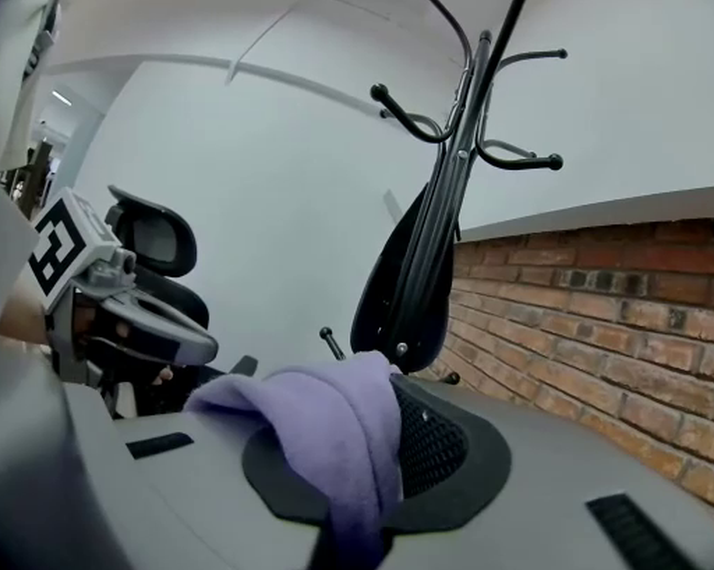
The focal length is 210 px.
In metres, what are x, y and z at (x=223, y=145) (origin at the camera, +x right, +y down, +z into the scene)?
(-0.769, -0.770, 0.960)

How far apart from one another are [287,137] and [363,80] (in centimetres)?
61.5

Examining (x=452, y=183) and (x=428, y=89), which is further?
(x=428, y=89)

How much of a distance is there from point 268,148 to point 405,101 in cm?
89.3

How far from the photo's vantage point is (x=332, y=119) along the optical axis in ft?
3.414

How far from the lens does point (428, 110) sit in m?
1.071

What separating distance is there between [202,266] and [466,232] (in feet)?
4.065

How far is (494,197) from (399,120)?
1.532 feet

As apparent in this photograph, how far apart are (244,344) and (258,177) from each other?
2.920 feet

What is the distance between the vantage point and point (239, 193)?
3.293 ft

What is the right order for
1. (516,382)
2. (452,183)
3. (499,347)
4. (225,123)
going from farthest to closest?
1. (225,123)
2. (499,347)
3. (516,382)
4. (452,183)

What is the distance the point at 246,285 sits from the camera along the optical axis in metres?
1.039

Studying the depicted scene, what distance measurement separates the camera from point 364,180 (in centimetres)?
110.5

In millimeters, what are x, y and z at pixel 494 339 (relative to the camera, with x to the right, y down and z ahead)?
(404, 167, 543)

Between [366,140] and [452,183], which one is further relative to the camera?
[366,140]

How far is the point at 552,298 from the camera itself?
0.394 metres

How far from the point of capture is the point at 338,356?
0.300 meters

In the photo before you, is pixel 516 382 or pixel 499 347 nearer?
pixel 516 382

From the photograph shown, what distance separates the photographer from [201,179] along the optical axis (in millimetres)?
960

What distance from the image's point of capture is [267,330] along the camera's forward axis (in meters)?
1.071

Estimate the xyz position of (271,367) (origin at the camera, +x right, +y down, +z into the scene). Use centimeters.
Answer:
(-46.7, 44.5, 107.9)

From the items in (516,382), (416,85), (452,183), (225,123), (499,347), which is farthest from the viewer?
(416,85)

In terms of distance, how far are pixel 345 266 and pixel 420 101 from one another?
1197 mm
